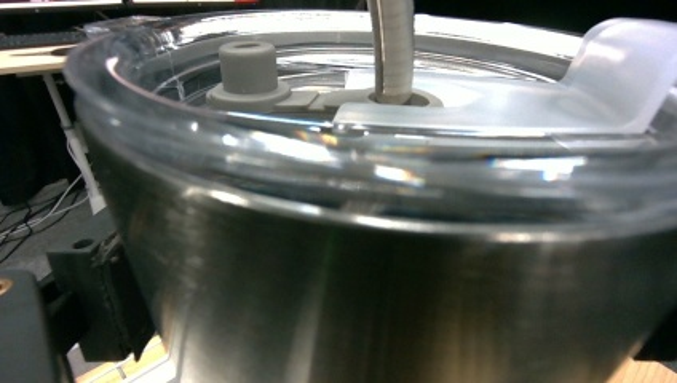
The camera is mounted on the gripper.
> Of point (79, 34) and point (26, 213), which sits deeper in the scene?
Point (26, 213)
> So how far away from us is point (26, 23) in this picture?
4.4 ft
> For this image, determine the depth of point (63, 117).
4.8 ft
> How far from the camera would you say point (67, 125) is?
4.8 ft
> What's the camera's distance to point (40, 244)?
4.9 ft
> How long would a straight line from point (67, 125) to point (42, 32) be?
1.2 ft
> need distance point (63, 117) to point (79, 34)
1.2 ft
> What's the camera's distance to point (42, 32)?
4.4 ft
